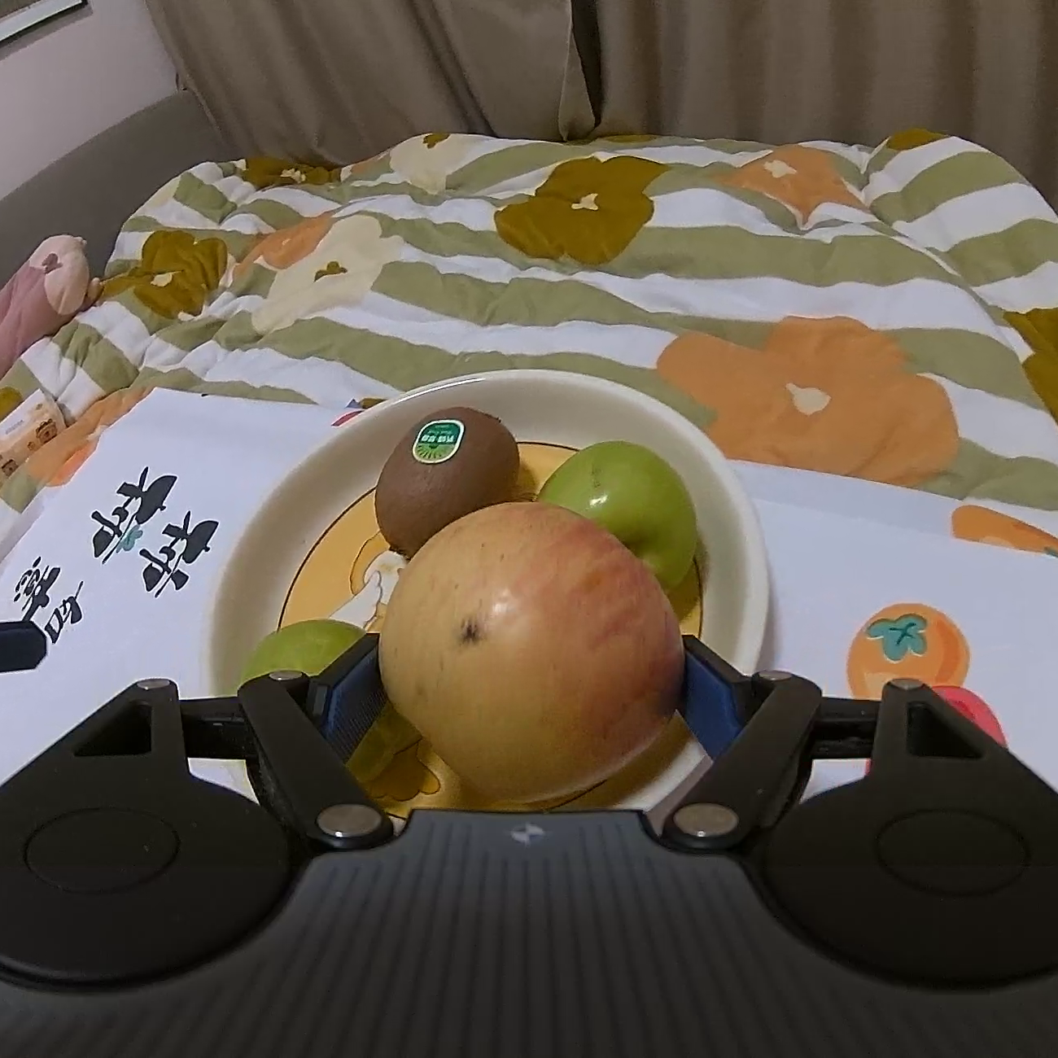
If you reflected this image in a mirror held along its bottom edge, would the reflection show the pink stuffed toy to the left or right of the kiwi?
Left.
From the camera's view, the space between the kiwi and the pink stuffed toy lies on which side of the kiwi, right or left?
Left.
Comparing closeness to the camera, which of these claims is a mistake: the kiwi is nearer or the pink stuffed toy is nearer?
The pink stuffed toy is nearer.
